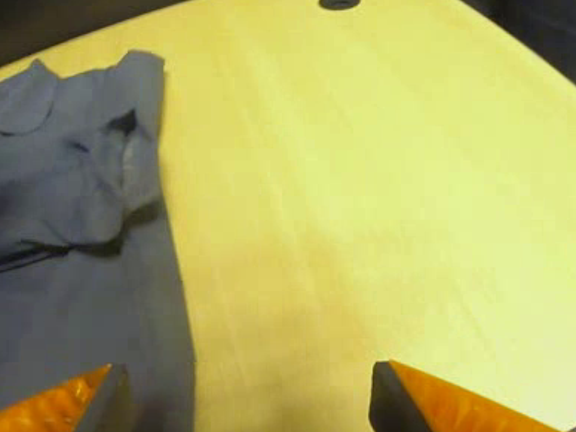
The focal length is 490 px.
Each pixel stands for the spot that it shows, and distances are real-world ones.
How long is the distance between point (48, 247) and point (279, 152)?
20.1 cm

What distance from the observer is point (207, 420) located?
9.68 inches

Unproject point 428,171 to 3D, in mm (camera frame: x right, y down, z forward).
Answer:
(103, -35, 336)

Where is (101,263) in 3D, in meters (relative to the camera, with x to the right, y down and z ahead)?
(-0.132, 0.041, 0.320)

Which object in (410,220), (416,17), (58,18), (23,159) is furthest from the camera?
(58,18)

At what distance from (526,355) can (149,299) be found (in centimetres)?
23.5

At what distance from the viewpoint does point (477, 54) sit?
419 millimetres

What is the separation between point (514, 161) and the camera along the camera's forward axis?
0.327 meters

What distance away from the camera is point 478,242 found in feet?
0.956

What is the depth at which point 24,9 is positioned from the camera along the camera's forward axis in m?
0.500

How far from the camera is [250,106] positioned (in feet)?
1.387

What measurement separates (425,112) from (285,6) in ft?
0.919

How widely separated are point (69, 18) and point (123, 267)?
1.493 ft

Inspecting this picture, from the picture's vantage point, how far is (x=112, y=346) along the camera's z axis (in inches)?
10.93

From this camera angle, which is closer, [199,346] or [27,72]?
[199,346]

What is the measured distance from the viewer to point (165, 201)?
1.188 feet

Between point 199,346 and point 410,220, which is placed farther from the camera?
point 410,220
